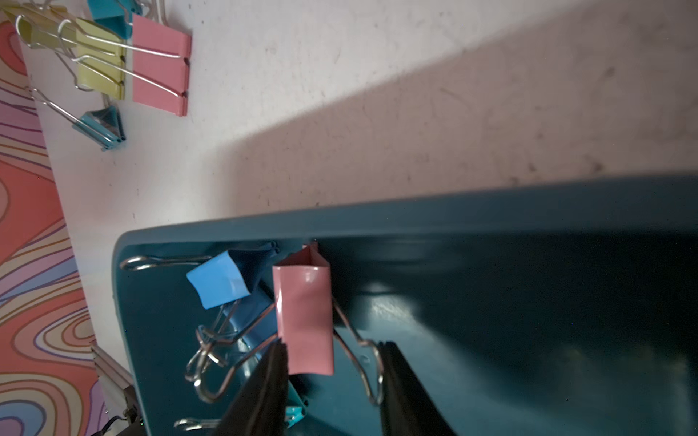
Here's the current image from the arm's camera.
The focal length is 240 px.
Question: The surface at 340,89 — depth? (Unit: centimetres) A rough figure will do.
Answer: 11 centimetres

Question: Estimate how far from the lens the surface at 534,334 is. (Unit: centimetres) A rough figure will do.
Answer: 9 centimetres

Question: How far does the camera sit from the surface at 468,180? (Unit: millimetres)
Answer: 94 millimetres

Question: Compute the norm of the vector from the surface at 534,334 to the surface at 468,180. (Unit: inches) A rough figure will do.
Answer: 2 inches

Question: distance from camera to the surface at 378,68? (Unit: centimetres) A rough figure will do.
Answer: 10 centimetres

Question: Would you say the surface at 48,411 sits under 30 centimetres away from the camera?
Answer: nope

